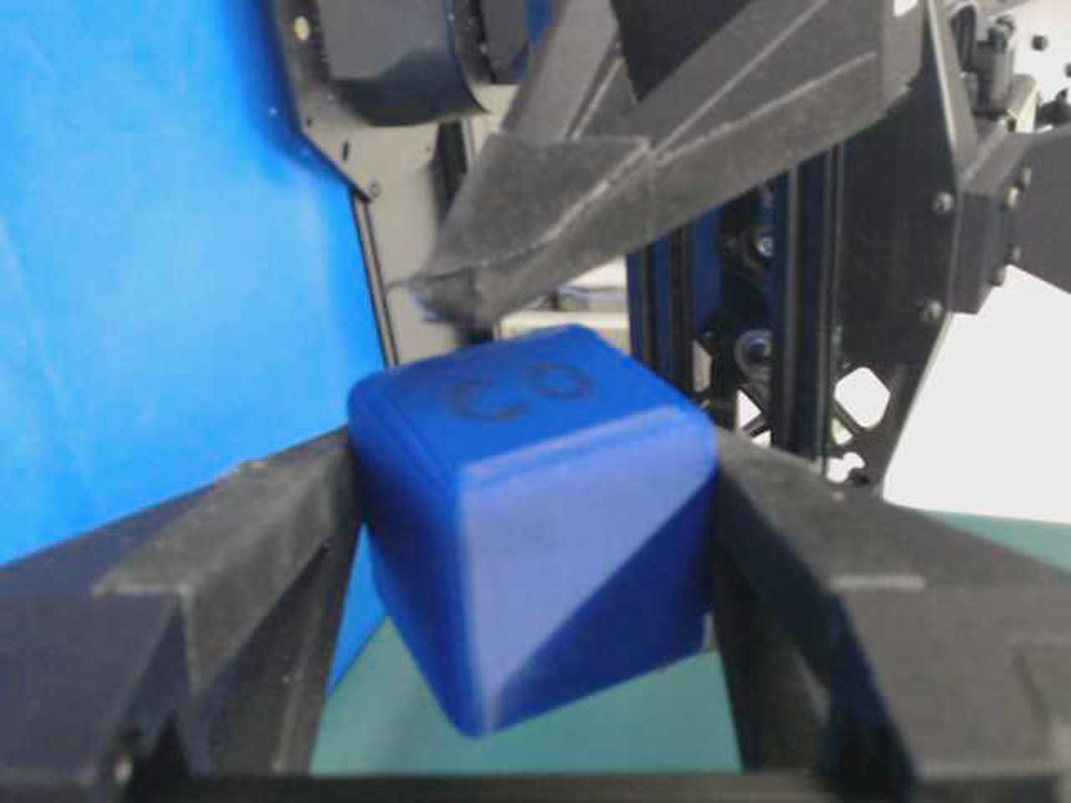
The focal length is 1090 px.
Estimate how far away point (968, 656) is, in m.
0.080
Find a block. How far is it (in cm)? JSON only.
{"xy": [538, 472], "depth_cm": 13.0}
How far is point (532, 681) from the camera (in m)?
0.142
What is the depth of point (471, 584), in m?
0.131
